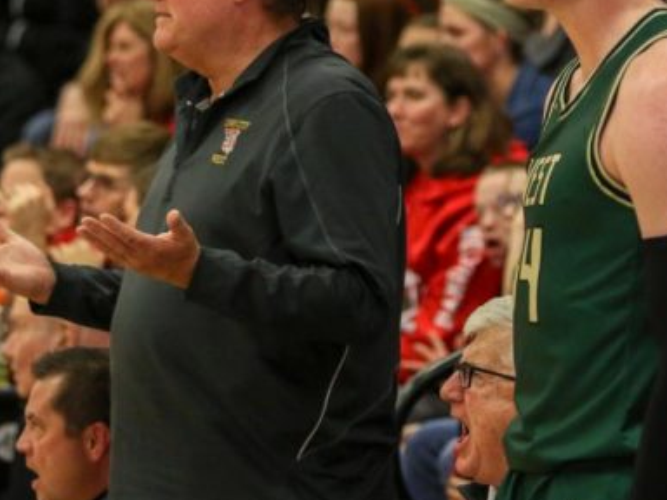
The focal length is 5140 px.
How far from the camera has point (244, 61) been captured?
9.82 meters

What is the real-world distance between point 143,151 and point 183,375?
6282 mm

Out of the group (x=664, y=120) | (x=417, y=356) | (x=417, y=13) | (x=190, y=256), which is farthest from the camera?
(x=417, y=13)

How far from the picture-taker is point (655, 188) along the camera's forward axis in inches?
277

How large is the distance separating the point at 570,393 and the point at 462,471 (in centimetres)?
232

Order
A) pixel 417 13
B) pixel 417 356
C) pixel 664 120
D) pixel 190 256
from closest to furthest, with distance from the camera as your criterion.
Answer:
pixel 664 120 < pixel 190 256 < pixel 417 356 < pixel 417 13

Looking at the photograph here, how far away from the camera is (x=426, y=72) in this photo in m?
16.4

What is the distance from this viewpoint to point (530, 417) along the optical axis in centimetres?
746

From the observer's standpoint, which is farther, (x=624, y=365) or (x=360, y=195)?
(x=360, y=195)

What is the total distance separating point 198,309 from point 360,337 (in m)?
0.32

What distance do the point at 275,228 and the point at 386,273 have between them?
0.25m

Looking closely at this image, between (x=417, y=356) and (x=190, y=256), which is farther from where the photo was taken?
(x=417, y=356)

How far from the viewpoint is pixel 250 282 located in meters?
8.96

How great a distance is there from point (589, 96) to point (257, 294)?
1.70 meters

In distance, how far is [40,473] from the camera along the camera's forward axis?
1160cm

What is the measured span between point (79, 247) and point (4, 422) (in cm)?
117

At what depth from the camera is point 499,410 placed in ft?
31.2

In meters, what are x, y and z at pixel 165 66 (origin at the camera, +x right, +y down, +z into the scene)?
(-0.61, -0.67, 18.82)

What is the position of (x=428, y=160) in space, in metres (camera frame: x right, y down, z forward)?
(0.31, -0.29, 16.67)

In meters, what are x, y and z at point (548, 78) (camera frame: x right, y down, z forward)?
(0.77, -0.62, 18.55)

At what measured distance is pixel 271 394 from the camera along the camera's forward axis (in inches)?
374

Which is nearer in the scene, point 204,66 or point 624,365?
point 624,365

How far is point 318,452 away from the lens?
9.58 m
